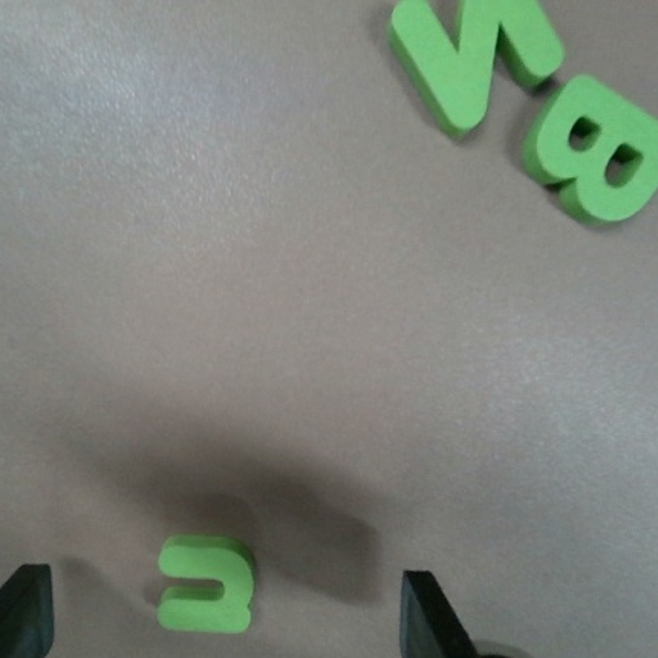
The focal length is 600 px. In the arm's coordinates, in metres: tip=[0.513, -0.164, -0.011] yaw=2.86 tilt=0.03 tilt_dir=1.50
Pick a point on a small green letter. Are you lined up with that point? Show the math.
Small green letter: at (236, 585)
Spot straight below the gripper: (227, 598)
Gap right in the image: about 0.003 m
Gap up in the image: about 0.010 m
Image right, in the arm's axes = (cos(yaw), sin(yaw)) = (cos(2.86), sin(2.86)) = (-0.961, 0.278)
Image up, in the arm's axes = (-sin(yaw), cos(yaw)) = (-0.278, -0.961)
Move = gap right * image right + gap up * image up = 0.003 * (-0.961, 0.278) + 0.010 * (-0.278, -0.961) = (-0.006, -0.009) m
Goal = tip + move = (0.513, -0.164) + (-0.006, -0.009) = (0.507, -0.173) m
Distance to move = sqrt((-0.006)^2 + (-0.009)^2) = 0.011 m
Lined up (within 0.02 m)? 0.011 < 0.02, so yes
